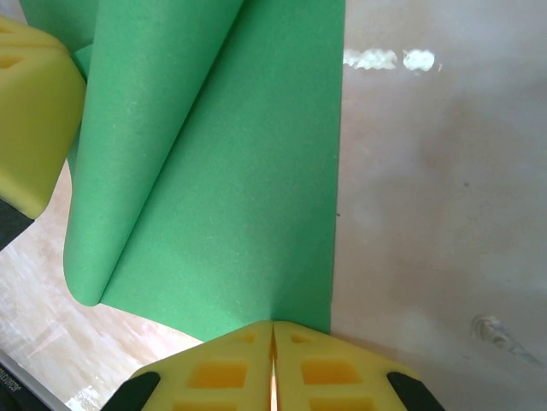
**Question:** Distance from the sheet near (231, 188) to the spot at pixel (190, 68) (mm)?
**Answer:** About 28 mm apart.

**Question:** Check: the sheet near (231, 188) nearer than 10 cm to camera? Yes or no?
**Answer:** Yes.

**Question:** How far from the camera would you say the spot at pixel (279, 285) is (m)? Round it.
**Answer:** Roughly 0.08 m.

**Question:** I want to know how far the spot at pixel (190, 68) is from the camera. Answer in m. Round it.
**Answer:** That's 0.06 m.

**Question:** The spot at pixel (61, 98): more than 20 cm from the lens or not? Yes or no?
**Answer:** No.

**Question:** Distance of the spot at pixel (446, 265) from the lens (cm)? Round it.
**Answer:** Estimated at 6 cm.

